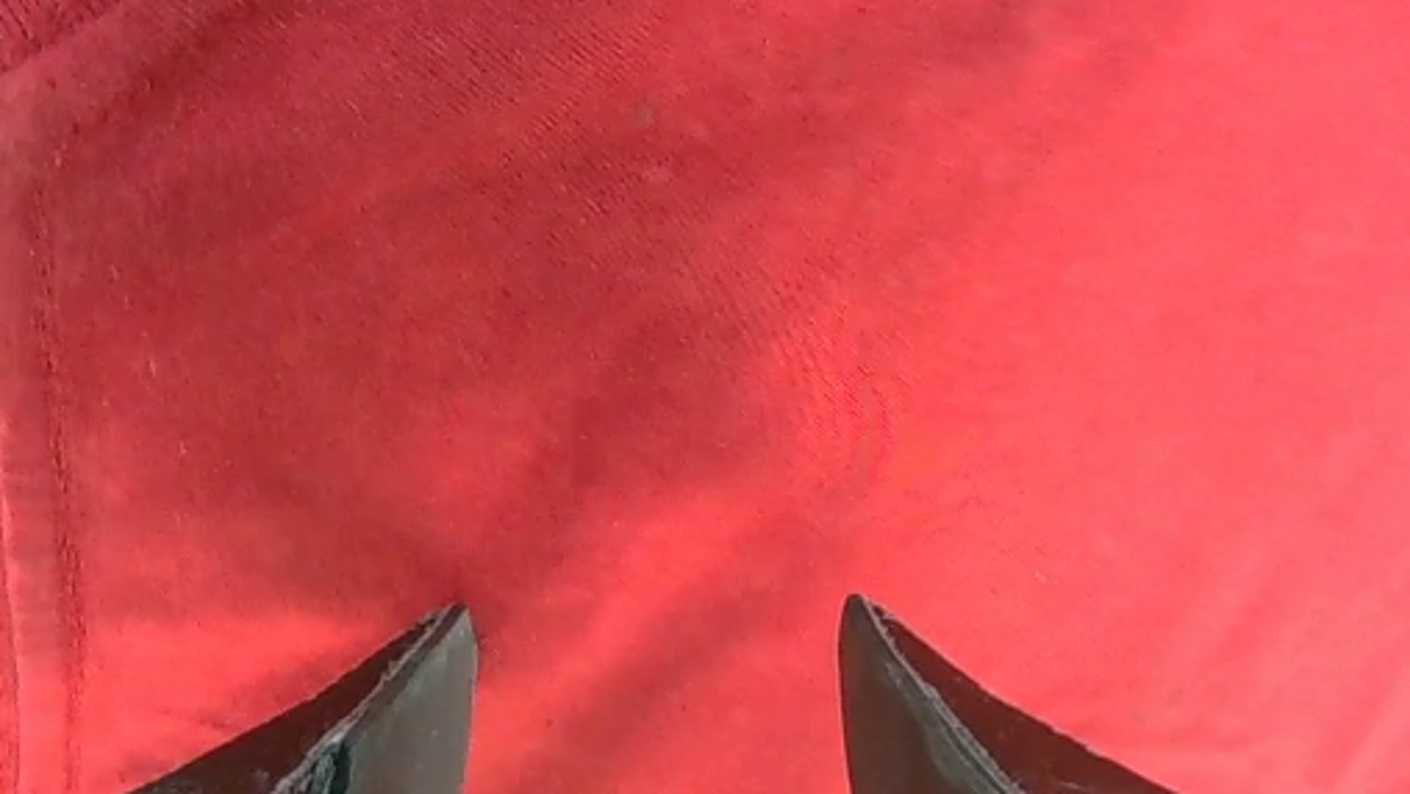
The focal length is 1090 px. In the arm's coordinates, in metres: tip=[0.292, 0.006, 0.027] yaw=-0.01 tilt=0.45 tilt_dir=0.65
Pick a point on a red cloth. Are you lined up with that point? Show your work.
Red cloth: at (731, 245)
Going straight down, the gripper lands at: (606, 556)
Offset right in the picture ~ 0.019 m
Offset up in the picture ~ 0.046 m
Picture right, in the arm's axes = (cos(yaw), sin(yaw)) = (cos(-0.01), sin(-0.01)) = (1.000, -0.010)
Picture up, in the arm's axes = (-sin(yaw), cos(yaw)) = (0.010, 1.000)
Move = offset right * picture right + offset up * picture up = 0.019 * (1.000, -0.010) + 0.046 * (0.010, 1.000) = (0.019, 0.046) m
New position = tip + move = (0.292, 0.006) + (0.019, 0.046) = (0.311, 0.052) m
Distance to move = sqrt(0.019**2 + 0.046**2) = 0.050 m
Lined up (within 0.02 m)? 0.050 >= 0.02, so no
